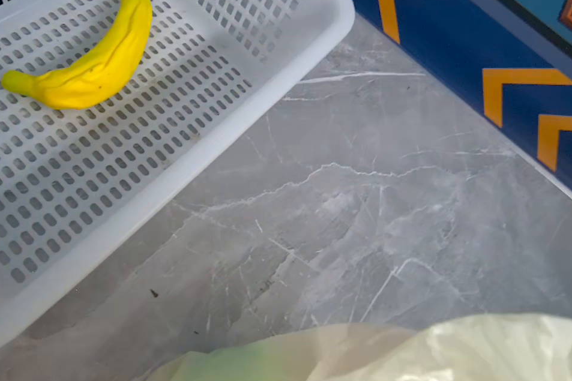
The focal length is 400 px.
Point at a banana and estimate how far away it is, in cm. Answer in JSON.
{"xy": [73, 88], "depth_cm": 30.7}
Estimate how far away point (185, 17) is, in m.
0.40
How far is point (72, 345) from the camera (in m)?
0.27
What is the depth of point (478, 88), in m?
0.51
